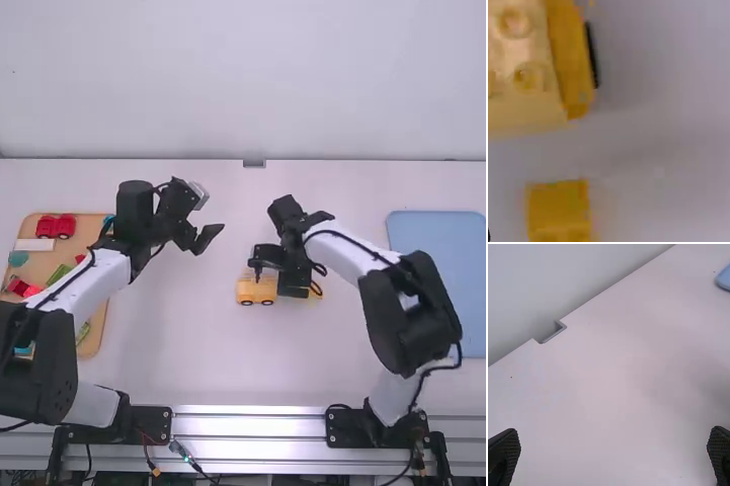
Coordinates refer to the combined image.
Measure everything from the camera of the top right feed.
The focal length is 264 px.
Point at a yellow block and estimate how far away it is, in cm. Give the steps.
Pixel: (559, 231)
Opposite edges: (527, 234), (592, 227)
Apparent size = sqrt((592 - 527)^2 + (234 - 227)^2) = 65 px
Actual size ≈ 2.9 cm
Distance from the camera = focal length * actual size / apparent size = 264 * 2.9 / 65 = 11.8 cm
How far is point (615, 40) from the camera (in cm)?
10.7
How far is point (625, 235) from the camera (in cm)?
15.1
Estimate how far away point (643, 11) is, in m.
0.10
